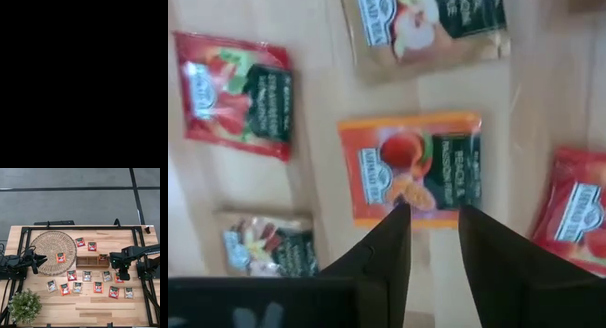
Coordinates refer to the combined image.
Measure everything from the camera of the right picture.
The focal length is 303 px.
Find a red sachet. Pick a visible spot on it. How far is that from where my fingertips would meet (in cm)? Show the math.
Where the fingertips would meet: at (435, 215), depth ≈ 10.9 cm
Red sachet: at (239, 94), depth ≈ 17.4 cm
Ahead = object depth − fingertip depth = 17.4 − 10.9 = 6.5 cm
Right of the fingertips ≈ -10.7 cm
Down from the fingertips ≈ -5.9 cm
Total distance = √(ahead² + right² + down²) = √(6.5² + (-10.7)² + (-5.9)²) = 13.8 cm
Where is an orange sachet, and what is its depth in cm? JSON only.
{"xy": [410, 168], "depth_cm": 16.2}
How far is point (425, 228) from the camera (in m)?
0.174
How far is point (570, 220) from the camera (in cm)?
14.7
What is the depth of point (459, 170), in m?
0.157
